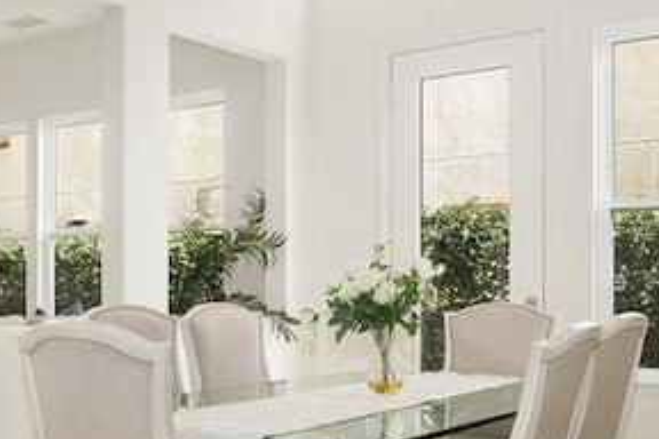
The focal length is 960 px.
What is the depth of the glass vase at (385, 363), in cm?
325.8
